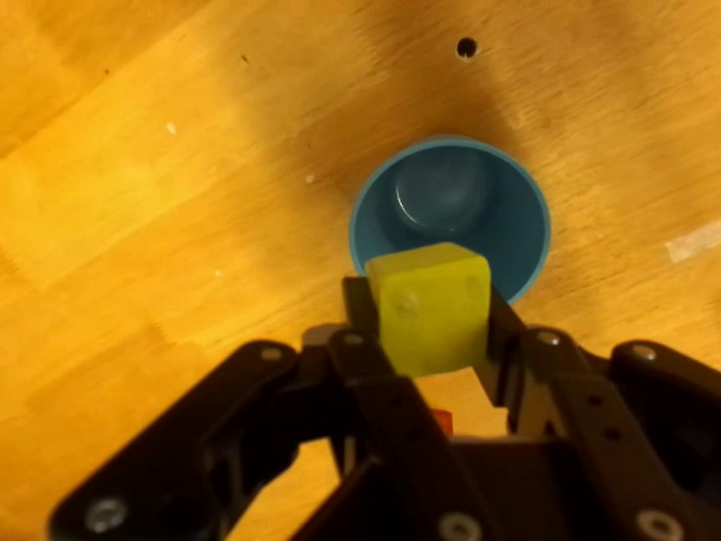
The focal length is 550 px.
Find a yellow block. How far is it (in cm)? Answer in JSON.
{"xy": [432, 322], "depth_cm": 14.4}
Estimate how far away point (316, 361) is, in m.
0.124
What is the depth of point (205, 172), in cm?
33.2
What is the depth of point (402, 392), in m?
0.099
